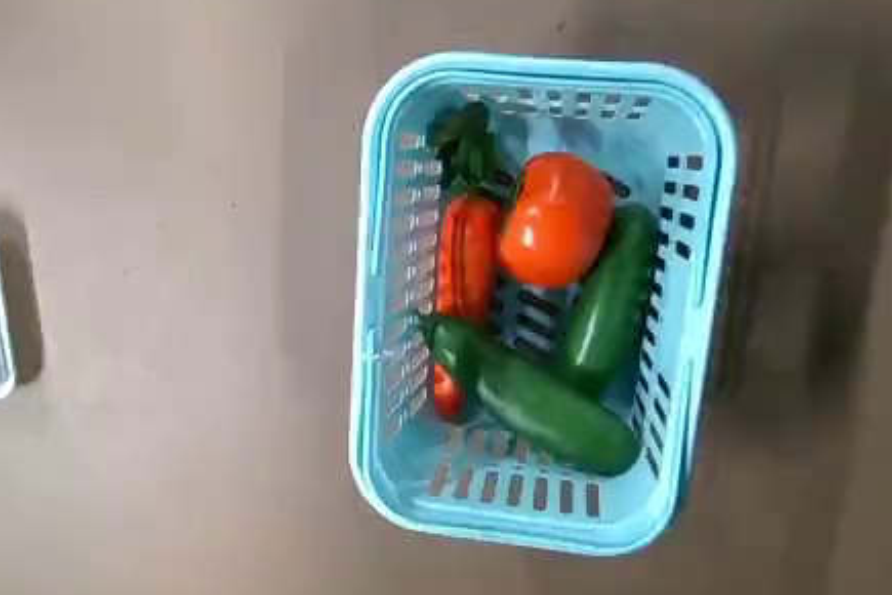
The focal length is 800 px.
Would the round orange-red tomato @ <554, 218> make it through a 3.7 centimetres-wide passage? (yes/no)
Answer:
no
